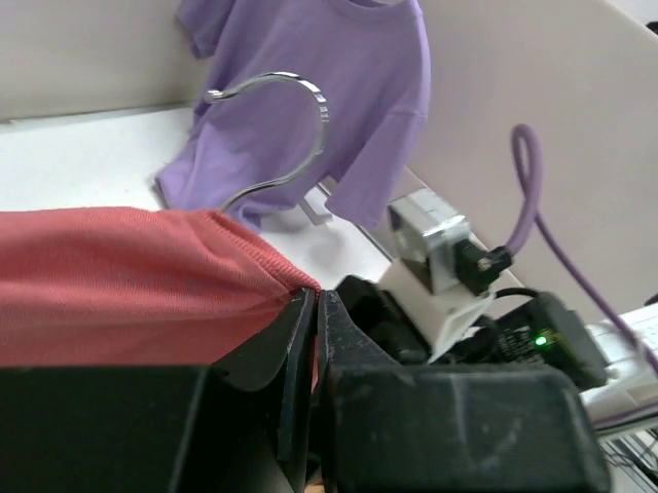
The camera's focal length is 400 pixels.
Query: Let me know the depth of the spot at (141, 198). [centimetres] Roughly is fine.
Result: 60
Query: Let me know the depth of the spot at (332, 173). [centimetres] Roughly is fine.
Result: 66
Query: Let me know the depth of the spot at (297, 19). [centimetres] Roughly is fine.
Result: 59
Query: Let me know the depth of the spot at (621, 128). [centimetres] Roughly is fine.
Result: 58
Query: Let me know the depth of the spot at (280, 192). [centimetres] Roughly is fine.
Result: 66
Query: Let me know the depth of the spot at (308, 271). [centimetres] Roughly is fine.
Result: 69
